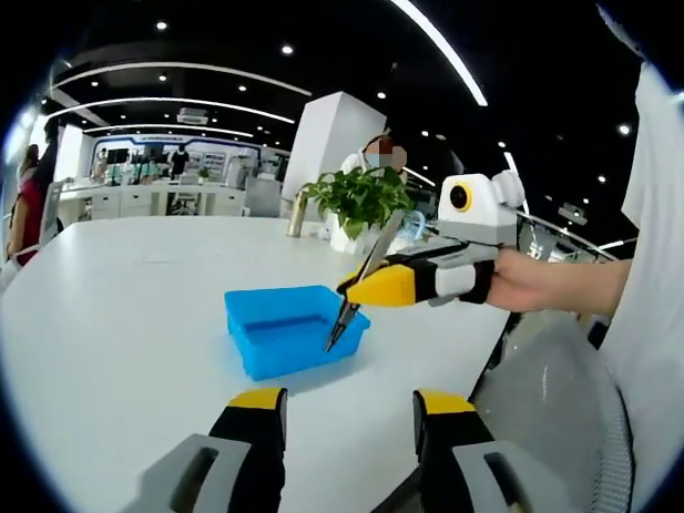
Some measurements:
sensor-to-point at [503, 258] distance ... 17.6 cm.
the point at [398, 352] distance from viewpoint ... 33.6 cm.
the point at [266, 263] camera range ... 57.3 cm.
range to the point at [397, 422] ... 20.3 cm.
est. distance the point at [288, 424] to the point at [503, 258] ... 25.6 cm.
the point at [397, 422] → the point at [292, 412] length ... 11.5 cm.
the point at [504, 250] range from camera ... 17.8 cm.
